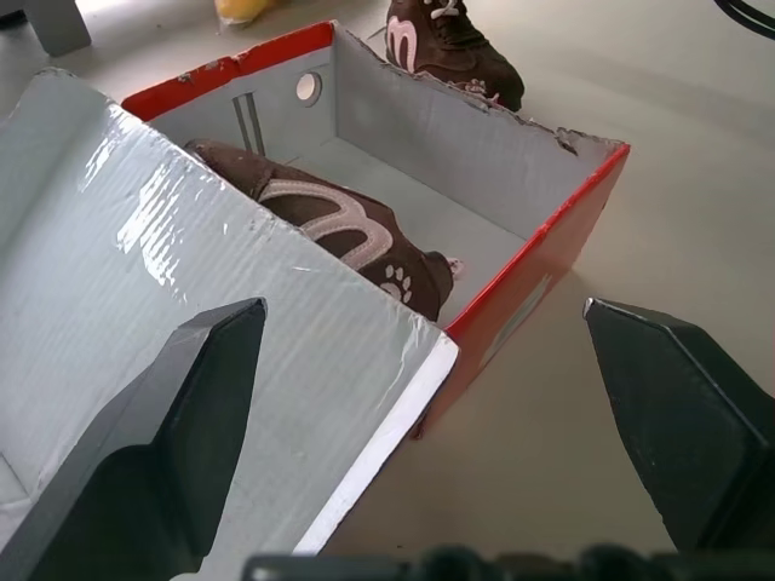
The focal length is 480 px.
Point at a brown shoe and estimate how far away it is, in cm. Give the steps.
Location: (351, 224)
Opposite edges: (243, 150), (449, 293)
Size in the image = sqrt((449 - 243)**2 + (293 - 150)**2) = 251 px
Real size ~ 9.8 cm
Distance = focal length * real size / size in the image = 480 * 9.8 / 251 = 18.7 cm
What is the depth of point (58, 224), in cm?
16.9
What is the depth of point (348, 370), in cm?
11.6
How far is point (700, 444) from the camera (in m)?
0.07
